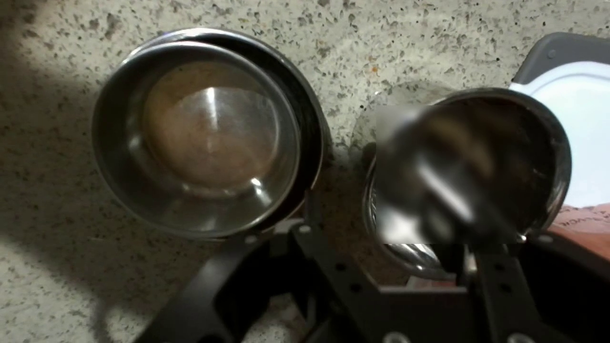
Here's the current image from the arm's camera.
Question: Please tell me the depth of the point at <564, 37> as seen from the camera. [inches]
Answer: Around 9 in.

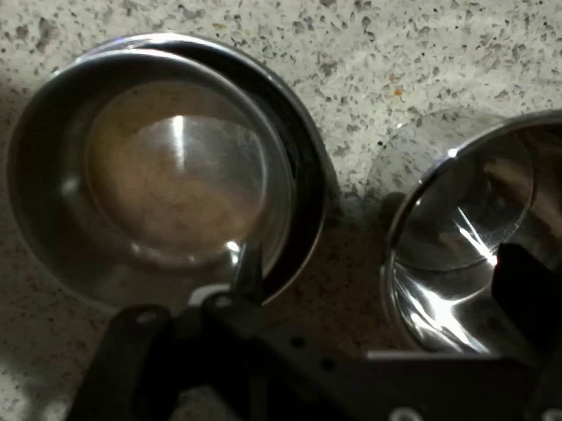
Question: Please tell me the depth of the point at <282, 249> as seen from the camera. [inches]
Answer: Around 7 in.

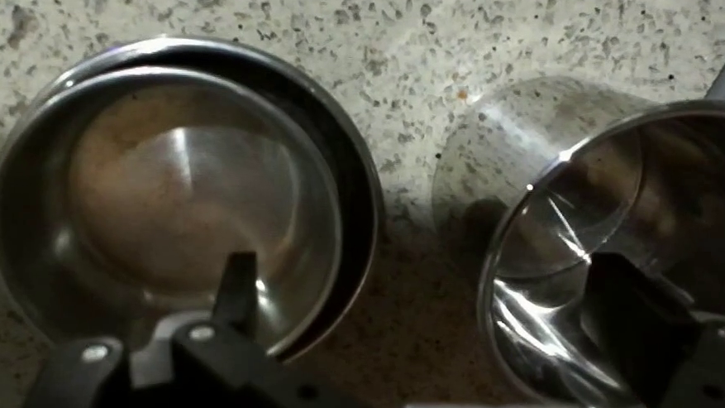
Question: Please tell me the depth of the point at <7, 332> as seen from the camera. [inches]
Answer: Around 9 in.

